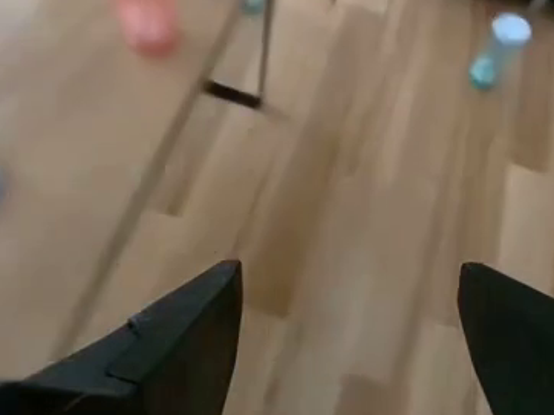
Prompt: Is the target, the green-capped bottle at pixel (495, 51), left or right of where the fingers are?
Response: right

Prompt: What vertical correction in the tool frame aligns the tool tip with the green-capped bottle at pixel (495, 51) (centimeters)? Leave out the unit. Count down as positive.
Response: -3.3

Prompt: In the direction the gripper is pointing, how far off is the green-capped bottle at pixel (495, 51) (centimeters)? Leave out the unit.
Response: 31.6

